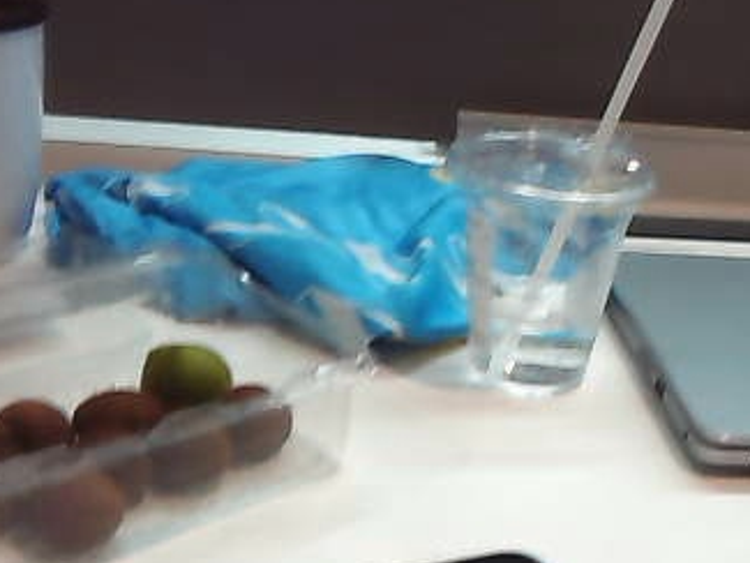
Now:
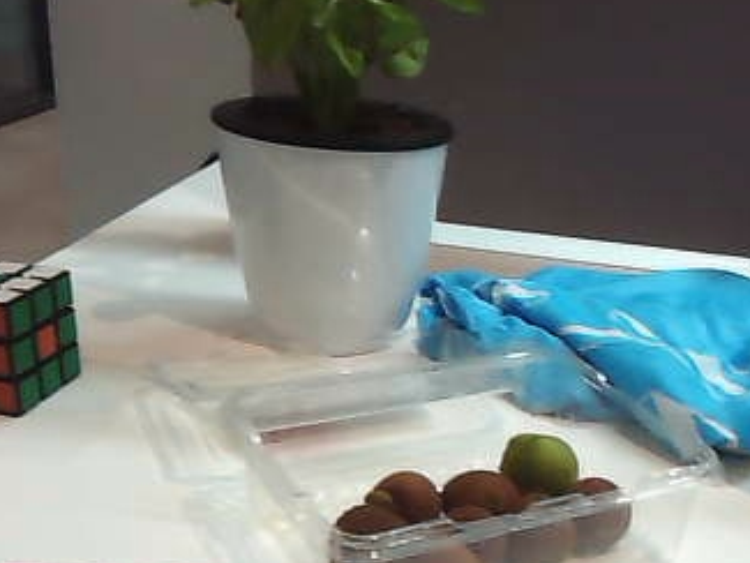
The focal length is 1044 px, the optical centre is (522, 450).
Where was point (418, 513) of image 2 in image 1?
[43, 444]
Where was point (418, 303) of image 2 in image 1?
[41, 209]
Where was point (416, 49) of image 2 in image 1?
out of view
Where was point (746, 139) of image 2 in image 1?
[393, 16]
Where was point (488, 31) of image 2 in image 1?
out of view
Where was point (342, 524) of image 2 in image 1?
out of view
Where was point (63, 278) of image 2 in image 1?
out of view
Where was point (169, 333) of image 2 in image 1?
out of view
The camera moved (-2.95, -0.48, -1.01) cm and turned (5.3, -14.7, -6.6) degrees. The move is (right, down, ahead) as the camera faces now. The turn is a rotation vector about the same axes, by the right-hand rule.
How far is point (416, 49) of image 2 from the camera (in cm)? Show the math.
Match in image 1: out of view, so can't triangulate
Depth by eye ≈ 56.2 cm
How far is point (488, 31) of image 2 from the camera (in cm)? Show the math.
Match in image 1: out of view, so can't triangulate
Depth by eye ≈ 77.2 cm
